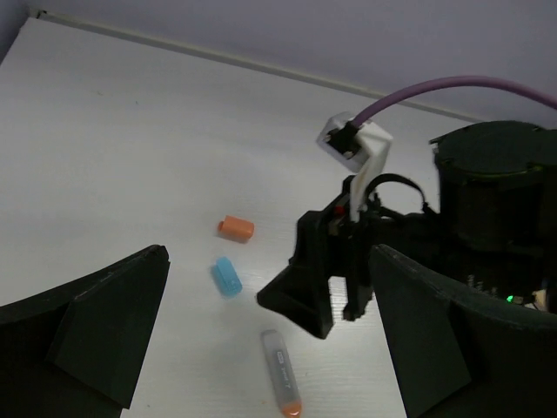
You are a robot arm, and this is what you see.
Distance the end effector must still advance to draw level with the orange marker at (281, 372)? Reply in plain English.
Projected onto the approach axis, the distance from the fingertips to the orange marker at (281, 372) comes to 1.8 cm.
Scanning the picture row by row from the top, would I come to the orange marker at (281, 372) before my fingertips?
No.
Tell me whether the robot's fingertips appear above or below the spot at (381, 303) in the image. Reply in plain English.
The robot's fingertips appear above the spot at (381, 303) in the image.
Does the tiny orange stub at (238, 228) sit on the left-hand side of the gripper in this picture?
Yes.
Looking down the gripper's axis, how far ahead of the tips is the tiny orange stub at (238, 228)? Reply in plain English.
In the gripper's forward direction, the gap from the tips to the tiny orange stub at (238, 228) measures 17.6 cm.
